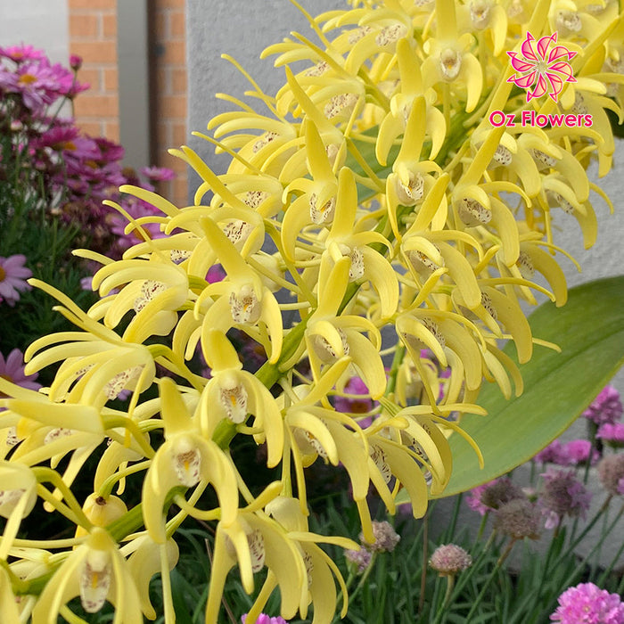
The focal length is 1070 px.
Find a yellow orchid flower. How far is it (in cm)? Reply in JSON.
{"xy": [184, 465], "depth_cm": 26.8}
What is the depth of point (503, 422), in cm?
35.3
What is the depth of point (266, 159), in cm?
32.9
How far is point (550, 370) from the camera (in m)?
0.364
